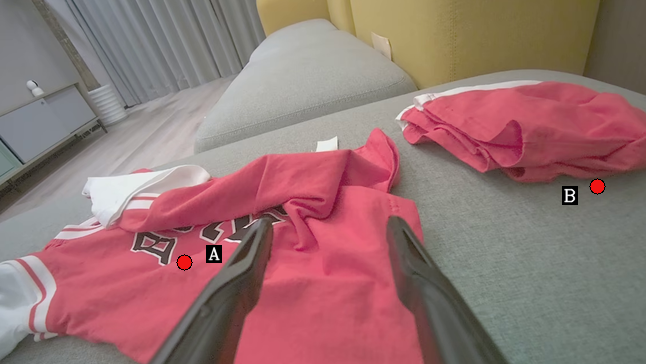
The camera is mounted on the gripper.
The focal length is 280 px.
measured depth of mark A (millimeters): 209
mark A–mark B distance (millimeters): 308
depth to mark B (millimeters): 194
